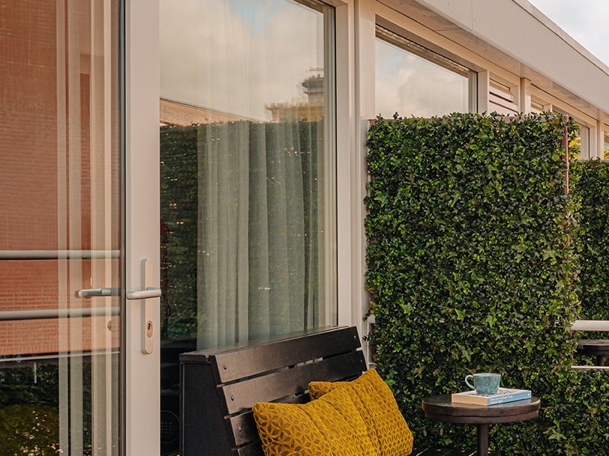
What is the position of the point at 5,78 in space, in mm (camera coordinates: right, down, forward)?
(-856, -431, 3243)

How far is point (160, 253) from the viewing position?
160 inches

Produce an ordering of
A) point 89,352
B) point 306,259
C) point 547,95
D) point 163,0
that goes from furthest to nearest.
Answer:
point 547,95 → point 306,259 → point 163,0 → point 89,352

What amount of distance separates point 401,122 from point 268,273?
1253 millimetres

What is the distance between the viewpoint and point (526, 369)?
5317 millimetres

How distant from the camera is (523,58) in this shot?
7869 mm

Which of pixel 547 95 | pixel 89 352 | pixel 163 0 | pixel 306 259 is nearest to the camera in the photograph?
pixel 89 352

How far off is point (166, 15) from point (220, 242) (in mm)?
940

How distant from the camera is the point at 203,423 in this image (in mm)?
3840

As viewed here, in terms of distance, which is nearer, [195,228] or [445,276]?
[195,228]

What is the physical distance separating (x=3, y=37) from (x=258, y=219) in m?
1.83

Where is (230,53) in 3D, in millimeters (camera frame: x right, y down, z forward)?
(-311, -747, 4694)

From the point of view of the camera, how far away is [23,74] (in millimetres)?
3306

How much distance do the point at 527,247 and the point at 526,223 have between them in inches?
4.8

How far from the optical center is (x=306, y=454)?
3.85 m

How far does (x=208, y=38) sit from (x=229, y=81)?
0.22 metres

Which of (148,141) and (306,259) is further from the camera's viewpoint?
(306,259)

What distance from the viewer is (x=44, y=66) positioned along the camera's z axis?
3.36 meters

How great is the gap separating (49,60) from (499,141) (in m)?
2.68

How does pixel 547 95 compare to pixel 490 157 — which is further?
pixel 547 95

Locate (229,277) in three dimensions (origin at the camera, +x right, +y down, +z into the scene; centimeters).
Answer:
(-31, 21, 457)

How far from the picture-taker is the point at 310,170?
17.7 feet

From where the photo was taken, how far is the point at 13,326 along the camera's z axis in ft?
10.7
